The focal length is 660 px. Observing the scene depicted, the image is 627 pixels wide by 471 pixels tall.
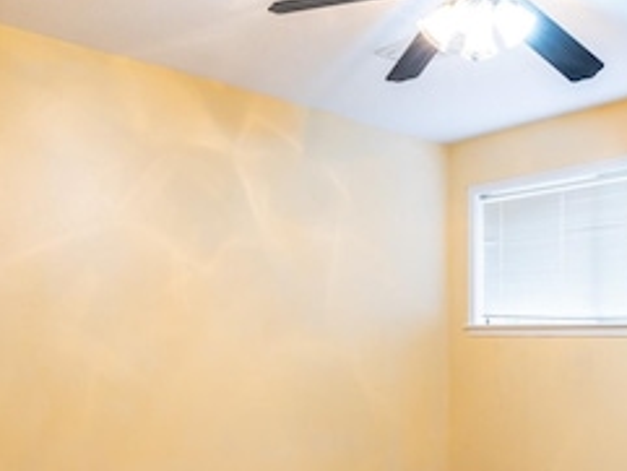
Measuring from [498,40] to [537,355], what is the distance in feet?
7.10

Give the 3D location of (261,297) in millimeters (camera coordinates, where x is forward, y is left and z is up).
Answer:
(3949, 252, -376)

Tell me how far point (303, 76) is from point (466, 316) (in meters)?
1.91

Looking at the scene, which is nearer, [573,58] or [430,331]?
[573,58]

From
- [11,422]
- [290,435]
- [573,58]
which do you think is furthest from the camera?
[290,435]

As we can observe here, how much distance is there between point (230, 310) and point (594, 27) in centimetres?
234

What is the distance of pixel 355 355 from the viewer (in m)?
4.21

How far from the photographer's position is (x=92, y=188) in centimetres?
357

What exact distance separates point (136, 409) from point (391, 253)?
6.02 feet

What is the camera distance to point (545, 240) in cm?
412

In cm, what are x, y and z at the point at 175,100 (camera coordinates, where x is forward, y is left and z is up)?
(383, 63, 65)

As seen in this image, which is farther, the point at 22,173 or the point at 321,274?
the point at 321,274

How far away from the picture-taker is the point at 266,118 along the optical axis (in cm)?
408

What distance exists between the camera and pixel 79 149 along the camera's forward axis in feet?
11.7

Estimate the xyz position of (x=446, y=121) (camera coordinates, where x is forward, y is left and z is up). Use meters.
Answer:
(4.29, -0.87, 0.71)

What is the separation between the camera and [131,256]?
3.61 metres

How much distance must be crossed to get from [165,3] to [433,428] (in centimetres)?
296

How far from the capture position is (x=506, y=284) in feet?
14.3

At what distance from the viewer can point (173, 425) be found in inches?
141

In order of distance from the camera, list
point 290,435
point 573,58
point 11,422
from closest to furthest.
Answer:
point 573,58
point 11,422
point 290,435

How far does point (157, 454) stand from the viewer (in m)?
3.53

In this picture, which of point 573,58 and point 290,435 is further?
point 290,435

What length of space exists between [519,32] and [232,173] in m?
1.98
